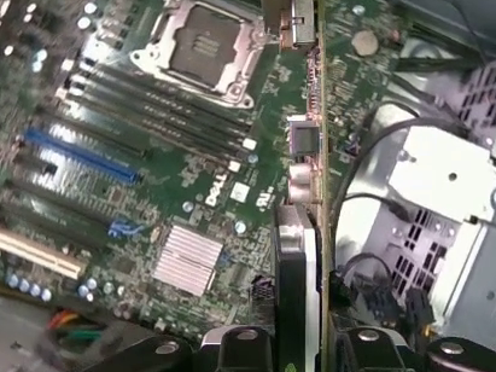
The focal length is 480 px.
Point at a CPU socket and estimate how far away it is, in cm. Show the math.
Position in the image: (203, 48)
Edge pixels: (154, 24), (255, 66)
Apparent size = sqrt((255 - 154)^2 + (66 - 24)^2) = 109 px
Actual size: about 8.4 cm
Distance from the camera = focal length * actual size / apparent size = 480 * 8.4 / 109 = 37.0 cm
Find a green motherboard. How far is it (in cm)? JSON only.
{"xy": [200, 178], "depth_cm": 37.2}
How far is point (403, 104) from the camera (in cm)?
38.9
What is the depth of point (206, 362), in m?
0.103
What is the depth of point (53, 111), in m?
0.368
